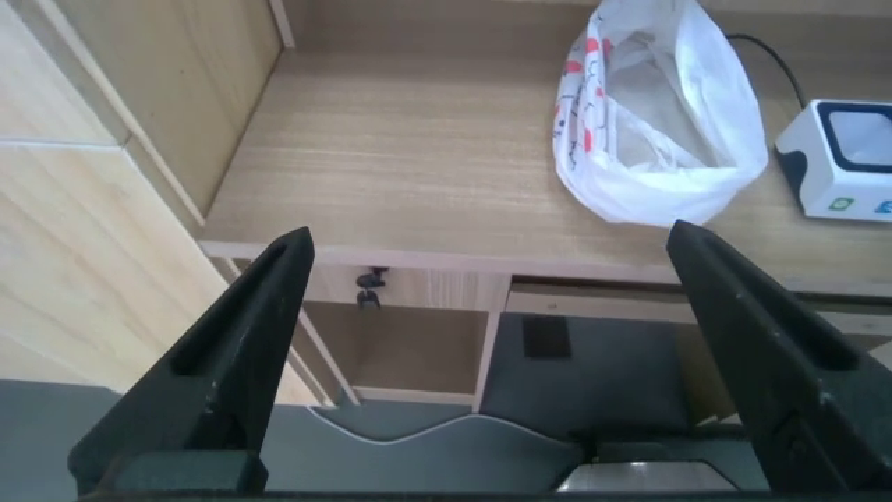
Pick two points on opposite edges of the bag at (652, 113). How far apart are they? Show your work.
Physical size ≈ 20.6 cm
Edge pixels: (555, 113), (760, 113)
Size in the image = 760 − 555 = 205 px
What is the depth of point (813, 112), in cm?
46.7
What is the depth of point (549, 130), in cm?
54.0
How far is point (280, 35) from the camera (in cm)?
60.7
